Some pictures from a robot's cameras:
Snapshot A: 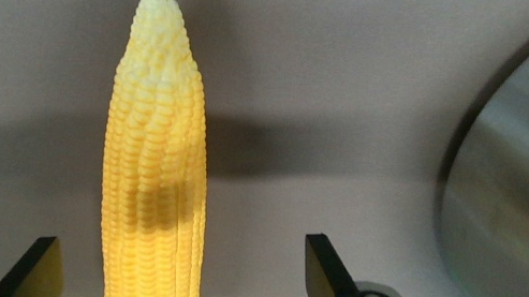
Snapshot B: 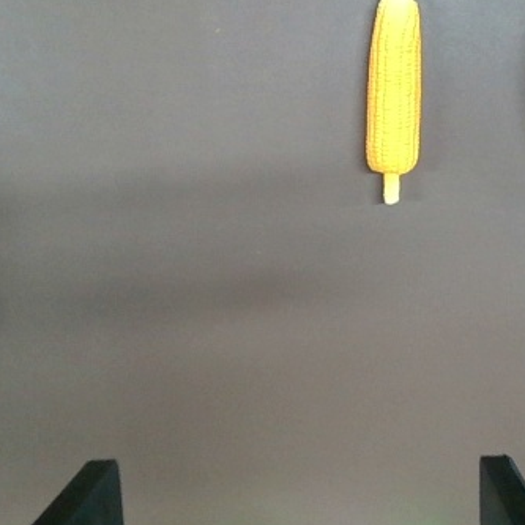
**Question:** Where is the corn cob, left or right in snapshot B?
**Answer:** Right

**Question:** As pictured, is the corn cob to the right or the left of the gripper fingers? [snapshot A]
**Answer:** Left

